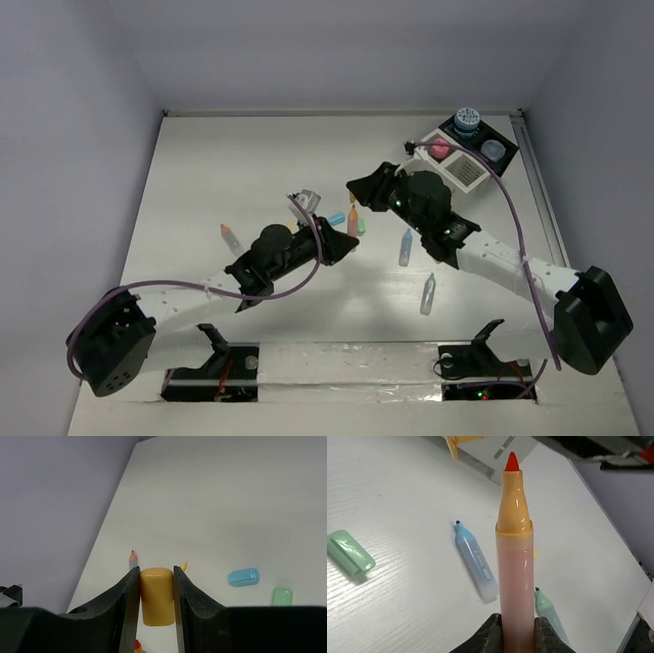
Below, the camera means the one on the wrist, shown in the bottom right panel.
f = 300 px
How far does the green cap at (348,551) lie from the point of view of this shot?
That's 25.5 centimeters.

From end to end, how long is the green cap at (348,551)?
It's 4.4 centimeters long.

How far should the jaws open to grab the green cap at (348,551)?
Just about 2.4 centimeters.

